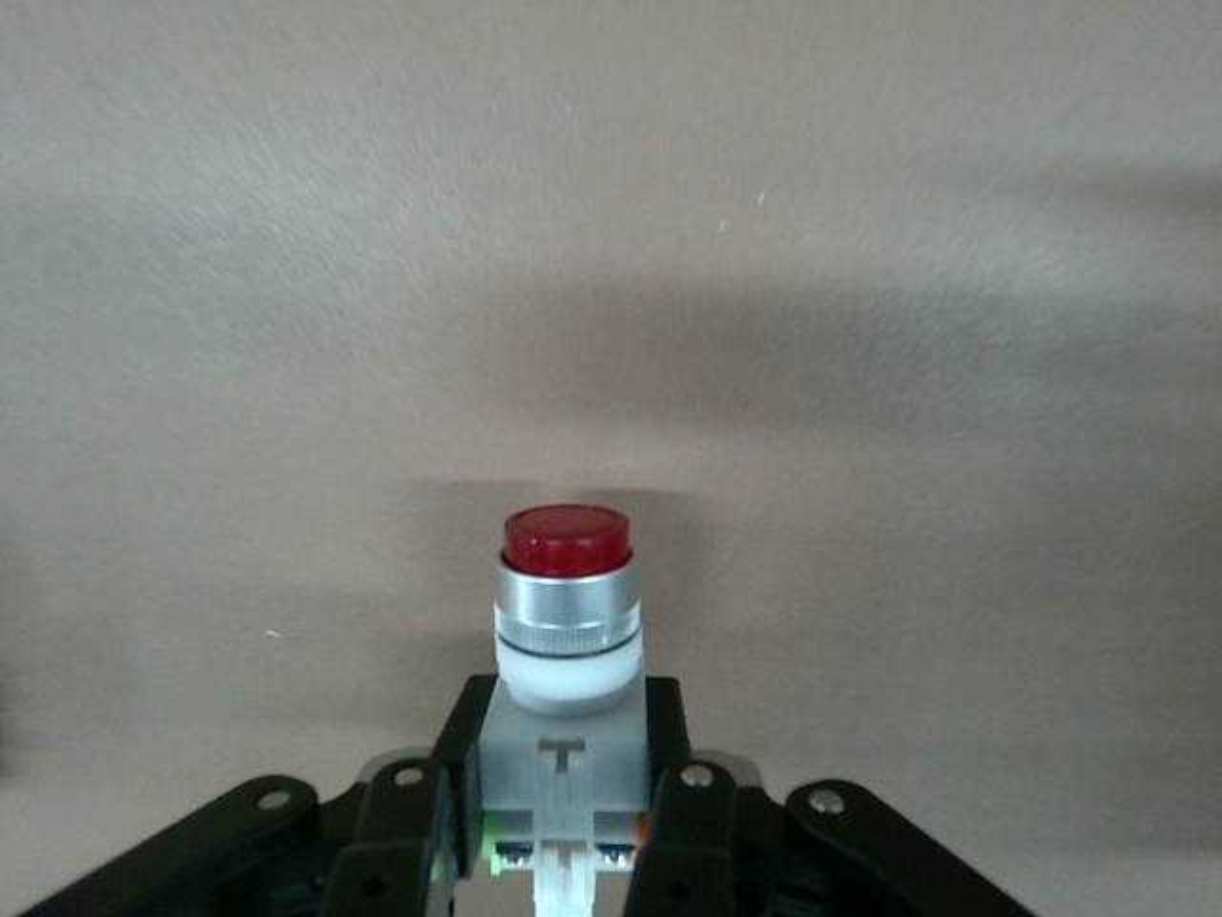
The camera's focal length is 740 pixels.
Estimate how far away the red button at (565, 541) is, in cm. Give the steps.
True size: about 2.3 cm
Edge pixels: (505, 541), (629, 541)
Size in the image = 629 - 505 = 124 px
Depth = focal length * true size / size in the image = 740 * 2.3 / 124 = 13.7 cm
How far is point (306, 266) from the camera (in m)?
0.157
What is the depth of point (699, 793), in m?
0.113
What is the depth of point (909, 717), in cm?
18.7
